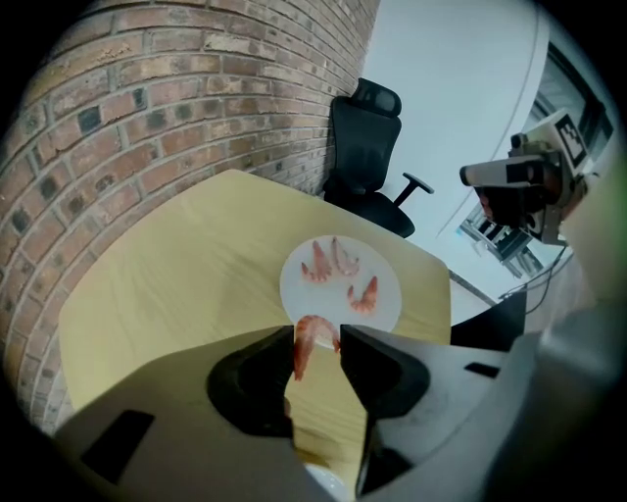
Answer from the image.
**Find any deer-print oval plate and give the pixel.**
I can't tell, because I don't see any deer-print oval plate.

**Point to a white plate, then give the depth in mm.**
313,294, 171 mm

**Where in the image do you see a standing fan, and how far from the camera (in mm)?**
This image doesn't seem to have a standing fan in it.

